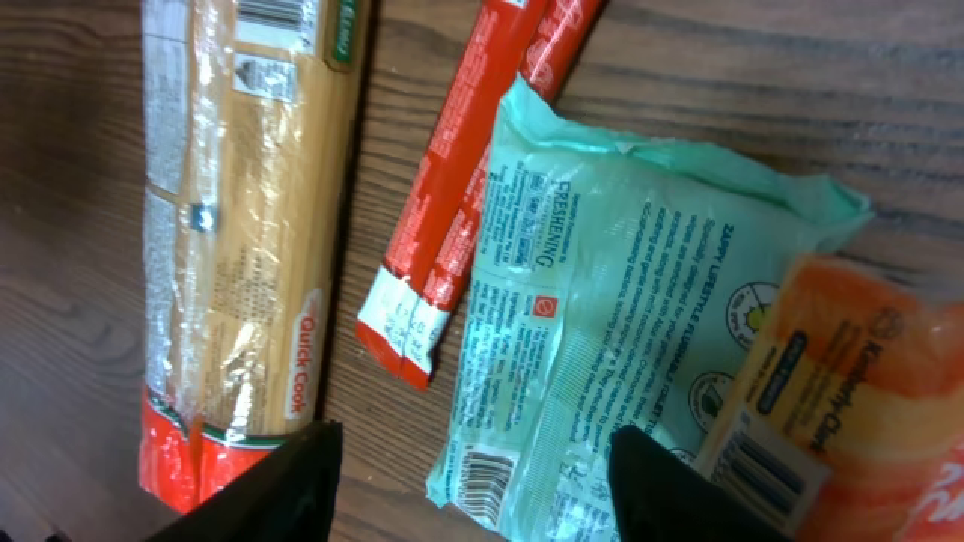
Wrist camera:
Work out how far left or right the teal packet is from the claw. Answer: For the teal packet: 3.4 cm to the right.
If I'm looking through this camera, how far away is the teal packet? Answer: 9.8 cm.
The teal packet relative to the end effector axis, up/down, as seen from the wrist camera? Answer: Looks like 3.7 cm up.
